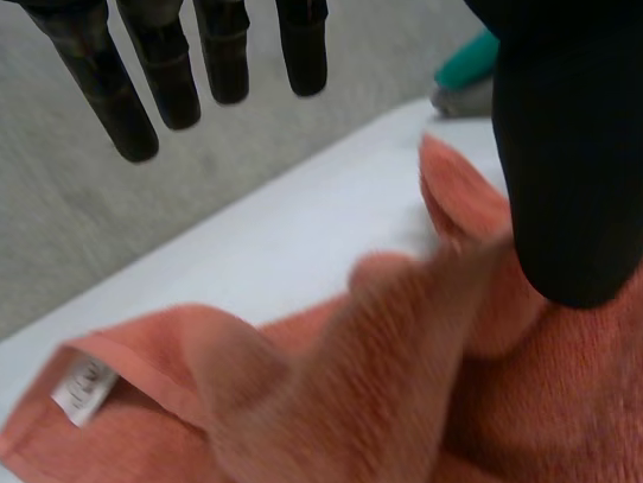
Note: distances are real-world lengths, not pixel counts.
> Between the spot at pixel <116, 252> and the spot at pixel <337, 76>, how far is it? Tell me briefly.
48.3 cm or so.
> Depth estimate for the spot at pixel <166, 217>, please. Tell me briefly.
67.1 cm from the camera.
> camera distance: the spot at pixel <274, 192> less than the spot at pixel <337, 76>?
yes
